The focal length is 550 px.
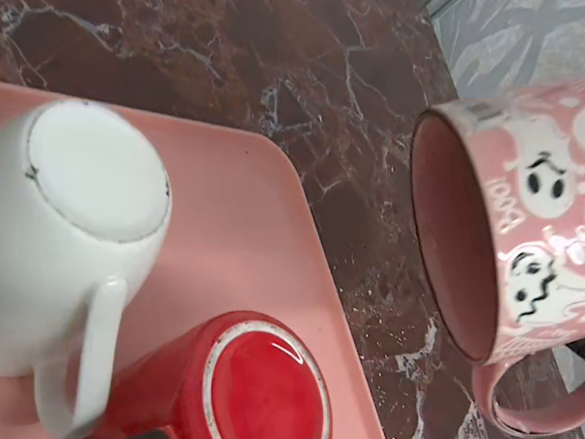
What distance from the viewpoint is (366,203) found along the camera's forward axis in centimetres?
51.8

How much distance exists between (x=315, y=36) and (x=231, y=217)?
262 millimetres

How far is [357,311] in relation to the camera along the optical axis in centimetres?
44.0

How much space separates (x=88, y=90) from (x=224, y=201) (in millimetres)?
101

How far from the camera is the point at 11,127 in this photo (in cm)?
19.5

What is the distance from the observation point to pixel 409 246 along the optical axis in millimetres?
539

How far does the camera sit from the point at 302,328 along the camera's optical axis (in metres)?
0.385

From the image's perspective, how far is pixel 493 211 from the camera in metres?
0.158

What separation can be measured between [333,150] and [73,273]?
0.349 meters

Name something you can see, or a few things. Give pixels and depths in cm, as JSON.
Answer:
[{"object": "pink tray", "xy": [244, 244], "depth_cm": 38.3}]

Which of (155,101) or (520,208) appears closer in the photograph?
(520,208)

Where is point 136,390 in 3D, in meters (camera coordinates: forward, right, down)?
(0.233, -0.066, 0.070)

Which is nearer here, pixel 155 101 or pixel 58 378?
pixel 58 378

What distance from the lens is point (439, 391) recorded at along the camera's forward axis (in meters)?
0.471

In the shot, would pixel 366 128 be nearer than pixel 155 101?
No

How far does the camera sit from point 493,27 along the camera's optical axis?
83.1 cm

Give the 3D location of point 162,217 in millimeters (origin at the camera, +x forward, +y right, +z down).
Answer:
(212, -47, 1)

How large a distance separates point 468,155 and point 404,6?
0.667m
